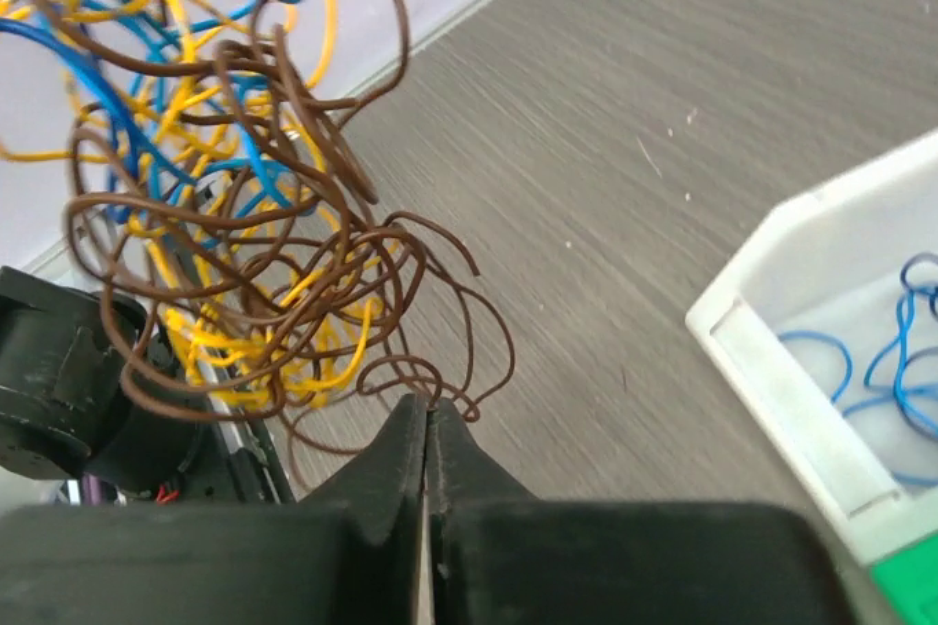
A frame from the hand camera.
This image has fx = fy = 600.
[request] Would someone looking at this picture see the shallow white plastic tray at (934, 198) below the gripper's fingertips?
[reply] no
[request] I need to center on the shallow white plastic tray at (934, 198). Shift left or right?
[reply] right
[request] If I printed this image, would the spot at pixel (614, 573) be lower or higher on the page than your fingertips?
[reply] lower
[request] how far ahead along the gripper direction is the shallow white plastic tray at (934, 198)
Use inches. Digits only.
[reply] 4.7
